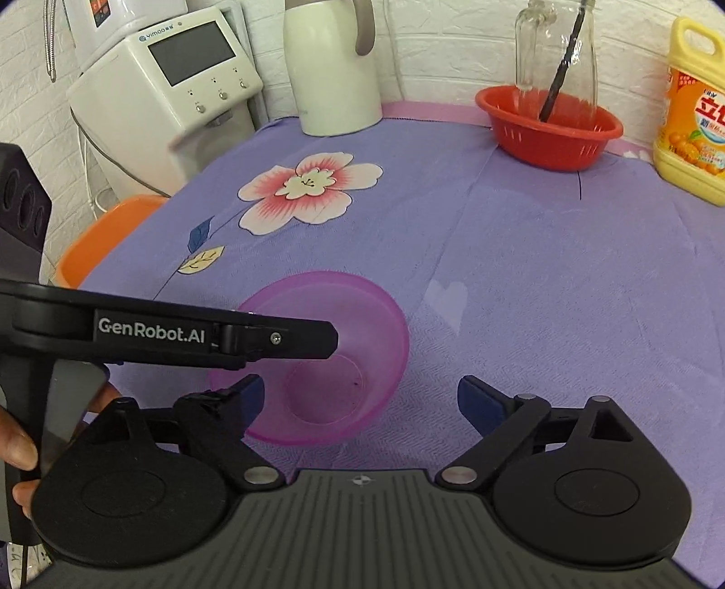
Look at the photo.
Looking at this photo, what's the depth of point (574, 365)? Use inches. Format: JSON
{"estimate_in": 6.9}
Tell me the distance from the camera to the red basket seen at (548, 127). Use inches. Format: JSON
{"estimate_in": 10.5}
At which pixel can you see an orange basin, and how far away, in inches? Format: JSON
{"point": [104, 240], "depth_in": 24.3}
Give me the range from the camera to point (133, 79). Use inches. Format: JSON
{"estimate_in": 14.8}
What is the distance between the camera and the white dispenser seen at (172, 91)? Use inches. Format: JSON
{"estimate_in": 16.1}
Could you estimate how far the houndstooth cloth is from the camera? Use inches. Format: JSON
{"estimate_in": null}
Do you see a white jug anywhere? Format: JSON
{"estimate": true}
